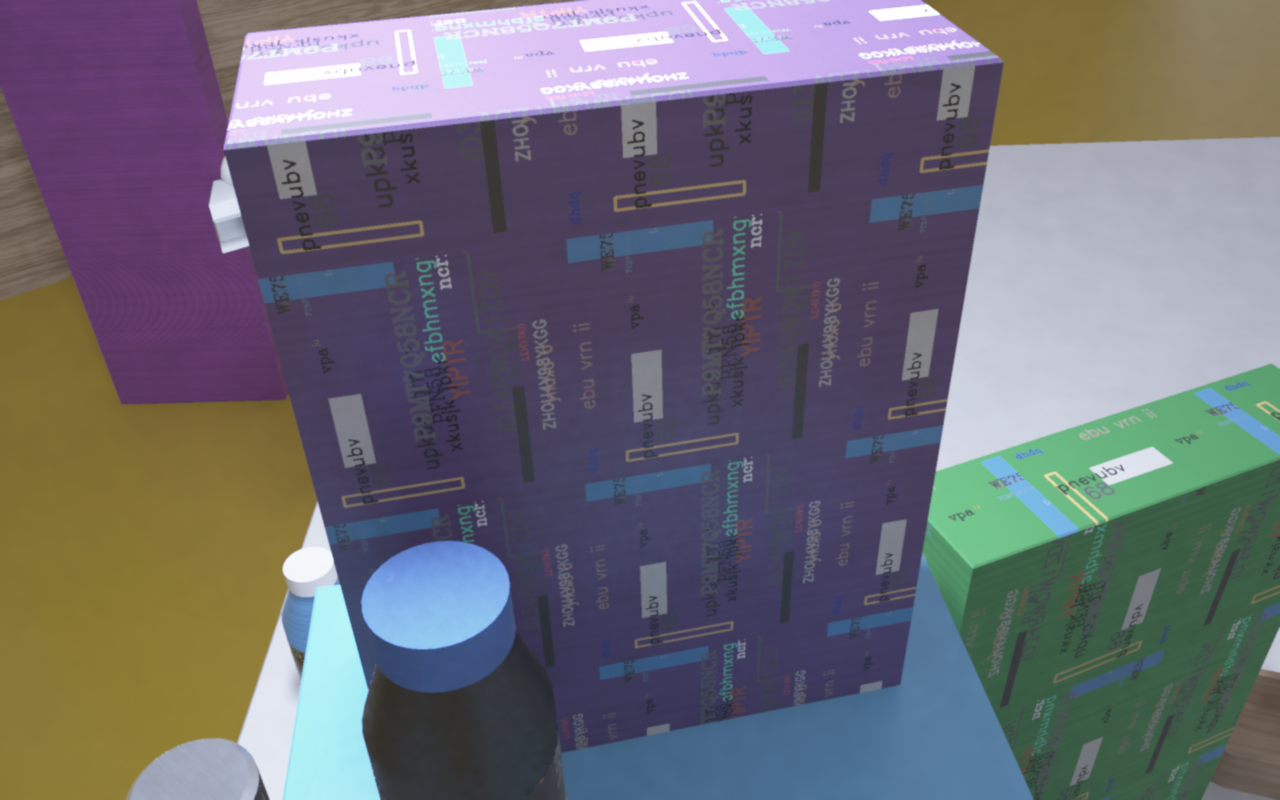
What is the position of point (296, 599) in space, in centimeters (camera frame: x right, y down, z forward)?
(-21.0, 12.2, 68.8)

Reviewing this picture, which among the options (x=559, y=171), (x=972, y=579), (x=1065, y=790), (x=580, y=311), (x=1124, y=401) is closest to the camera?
(x=559, y=171)

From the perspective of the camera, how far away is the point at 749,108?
0.754ft

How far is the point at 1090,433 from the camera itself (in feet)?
1.668

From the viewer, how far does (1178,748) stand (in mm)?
621

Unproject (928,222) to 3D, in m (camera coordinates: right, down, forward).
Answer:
(0.065, -0.040, 0.255)

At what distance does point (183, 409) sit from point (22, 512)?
32.5 cm

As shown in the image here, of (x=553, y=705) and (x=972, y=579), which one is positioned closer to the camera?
(x=553, y=705)

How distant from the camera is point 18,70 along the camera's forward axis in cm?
169.8

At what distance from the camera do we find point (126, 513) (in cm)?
183.6

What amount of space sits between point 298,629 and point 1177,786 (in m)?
0.528

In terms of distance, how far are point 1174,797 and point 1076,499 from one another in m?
0.294

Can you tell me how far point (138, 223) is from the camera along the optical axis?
6.079 ft

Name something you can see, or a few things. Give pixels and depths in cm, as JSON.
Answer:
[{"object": "box", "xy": [629, 323], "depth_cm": 25.4}]

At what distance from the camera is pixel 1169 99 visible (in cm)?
307.4

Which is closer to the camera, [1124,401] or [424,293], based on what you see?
[424,293]

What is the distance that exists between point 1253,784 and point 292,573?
597 mm

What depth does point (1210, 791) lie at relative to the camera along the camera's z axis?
2.274ft
